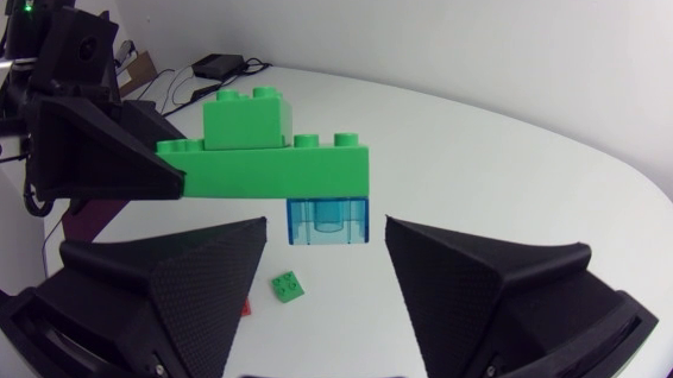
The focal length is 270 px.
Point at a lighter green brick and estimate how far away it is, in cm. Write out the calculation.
Position in the image: (246, 118)
Endpoints: (245, 94), (248, 149)
Size in the image = √((248 − 245)² + (149 − 94)²) = 55 px
Real size ≈ 2.0 cm
Distance = focal length × real size ÷ size in the image = 270 × 2.0 ÷ 55 = 9.8 cm
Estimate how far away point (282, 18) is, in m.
0.747
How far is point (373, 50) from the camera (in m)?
0.653
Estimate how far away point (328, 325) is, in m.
0.282
